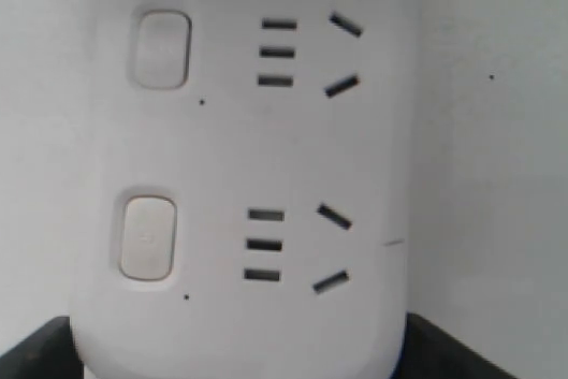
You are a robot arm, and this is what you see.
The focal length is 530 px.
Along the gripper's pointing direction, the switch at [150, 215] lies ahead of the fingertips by 6 mm.
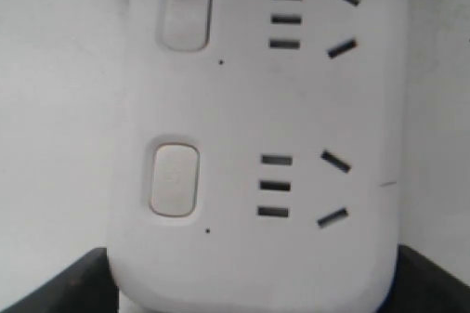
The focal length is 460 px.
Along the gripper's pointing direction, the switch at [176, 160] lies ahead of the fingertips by 6 mm.
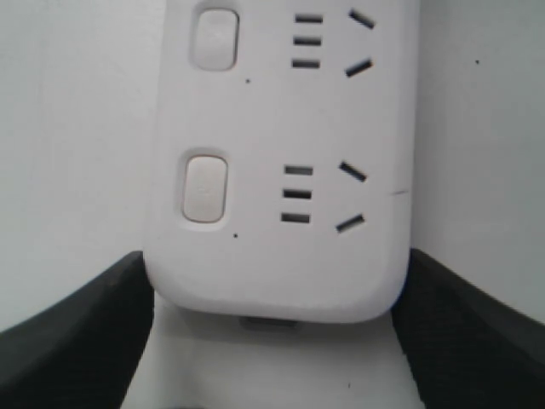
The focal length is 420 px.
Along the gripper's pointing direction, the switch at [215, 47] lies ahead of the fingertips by 23 mm.
